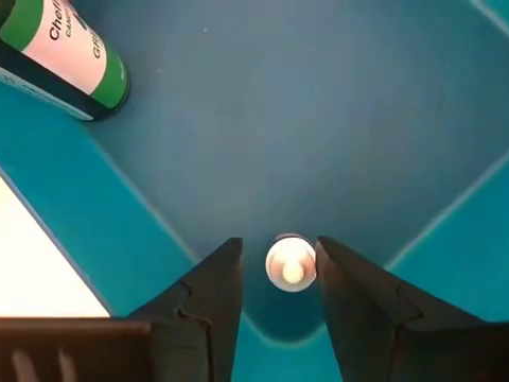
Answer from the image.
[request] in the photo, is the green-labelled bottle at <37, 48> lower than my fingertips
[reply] no
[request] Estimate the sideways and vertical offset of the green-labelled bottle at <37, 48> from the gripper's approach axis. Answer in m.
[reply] left: 0.074 m and up: 0.062 m
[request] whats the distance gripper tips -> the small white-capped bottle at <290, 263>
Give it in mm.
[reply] approximately 4 mm
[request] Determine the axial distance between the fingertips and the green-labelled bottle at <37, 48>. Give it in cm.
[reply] approximately 1.4 cm
